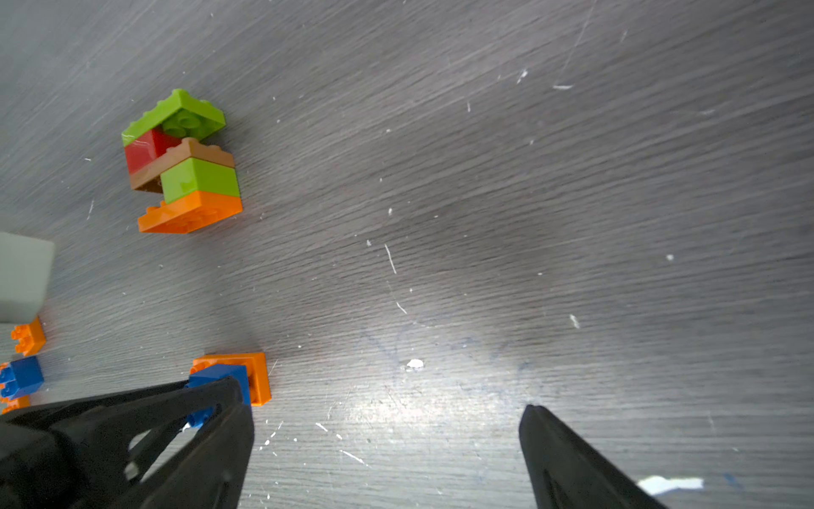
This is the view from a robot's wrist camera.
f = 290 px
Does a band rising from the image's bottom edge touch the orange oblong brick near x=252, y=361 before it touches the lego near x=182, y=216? yes
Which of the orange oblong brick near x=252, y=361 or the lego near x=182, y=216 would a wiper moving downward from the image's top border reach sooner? the lego
